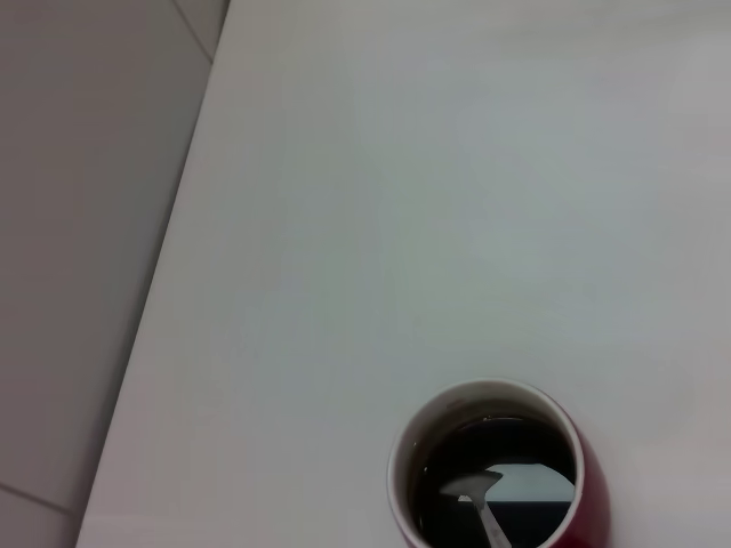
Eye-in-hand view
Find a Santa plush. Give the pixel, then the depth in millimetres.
This image doesn't seem to have a Santa plush in it.
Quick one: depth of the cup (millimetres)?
Looks like 341 millimetres.
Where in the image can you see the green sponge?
This photo doesn't show any green sponge.
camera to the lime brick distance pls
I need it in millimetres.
This image doesn't seem to have a lime brick in it.
